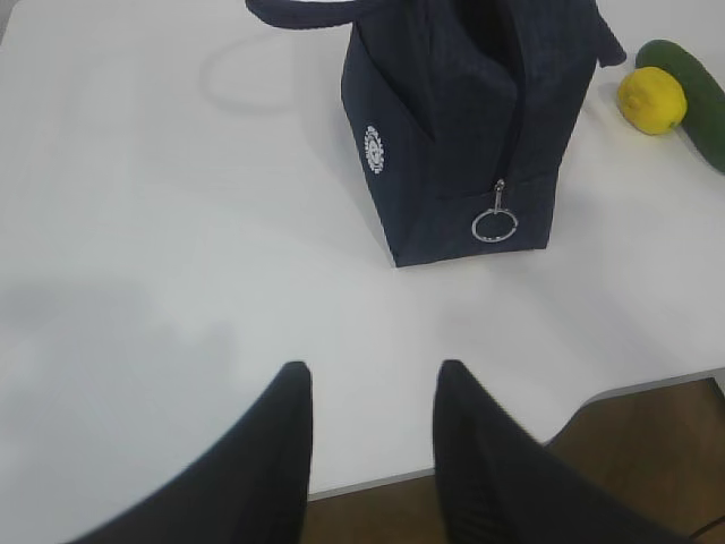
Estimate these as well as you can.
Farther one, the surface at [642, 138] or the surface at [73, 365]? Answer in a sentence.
Of the surface at [642, 138] and the surface at [73, 365], the more remote from the camera is the surface at [642, 138].

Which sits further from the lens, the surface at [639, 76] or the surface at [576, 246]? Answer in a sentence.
Checking the surface at [576, 246] against the surface at [639, 76], the farther from the camera turns out to be the surface at [639, 76].

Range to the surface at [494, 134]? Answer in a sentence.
The range from the camera to the surface at [494, 134] is 32.5 centimetres.

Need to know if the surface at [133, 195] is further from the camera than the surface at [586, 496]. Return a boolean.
True

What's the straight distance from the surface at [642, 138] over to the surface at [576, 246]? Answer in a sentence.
The surface at [642, 138] and the surface at [576, 246] are 15.3 centimetres apart.

